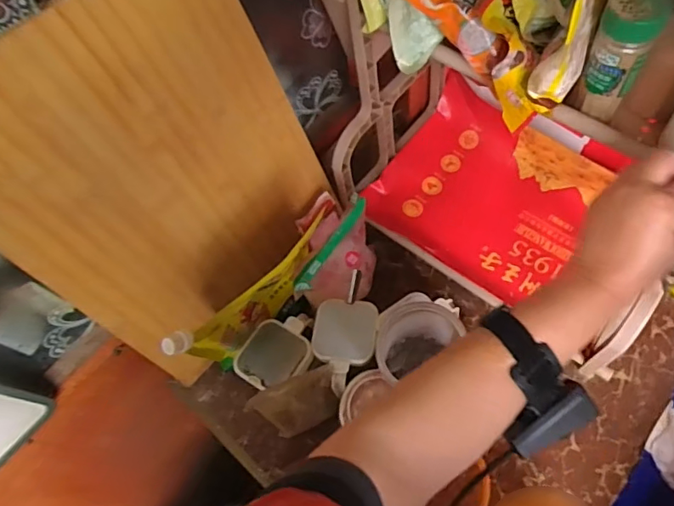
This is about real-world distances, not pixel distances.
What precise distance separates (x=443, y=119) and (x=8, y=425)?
0.70 meters

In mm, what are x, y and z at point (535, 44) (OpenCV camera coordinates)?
(173, -181, 420)

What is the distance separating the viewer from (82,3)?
16.42 inches

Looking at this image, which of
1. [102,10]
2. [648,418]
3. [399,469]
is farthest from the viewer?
[648,418]

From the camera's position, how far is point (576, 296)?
364 mm

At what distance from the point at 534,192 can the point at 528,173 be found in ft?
0.10

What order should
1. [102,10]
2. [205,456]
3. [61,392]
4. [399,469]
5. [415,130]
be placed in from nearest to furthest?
[399,469] → [102,10] → [61,392] → [415,130] → [205,456]

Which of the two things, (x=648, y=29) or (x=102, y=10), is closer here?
(x=648, y=29)

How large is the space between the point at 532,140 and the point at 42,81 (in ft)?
1.90

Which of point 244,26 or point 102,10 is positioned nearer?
point 102,10

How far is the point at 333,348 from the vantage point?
61.6 centimetres

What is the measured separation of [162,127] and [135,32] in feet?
0.31

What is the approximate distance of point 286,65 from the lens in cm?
68.5

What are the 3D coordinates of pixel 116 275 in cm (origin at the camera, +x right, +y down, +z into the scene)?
(-22.5, 2.1, 55.2)

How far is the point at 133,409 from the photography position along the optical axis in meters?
0.86

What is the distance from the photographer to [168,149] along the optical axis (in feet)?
1.74

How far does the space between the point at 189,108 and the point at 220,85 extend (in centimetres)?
3.9

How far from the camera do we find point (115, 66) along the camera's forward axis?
454 millimetres

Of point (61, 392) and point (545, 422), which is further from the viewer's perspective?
point (61, 392)

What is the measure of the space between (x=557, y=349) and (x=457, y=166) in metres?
0.46

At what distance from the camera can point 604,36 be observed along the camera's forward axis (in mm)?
367

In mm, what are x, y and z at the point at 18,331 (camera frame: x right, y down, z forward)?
(-352, 84, 610)

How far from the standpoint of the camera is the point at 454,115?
785 millimetres
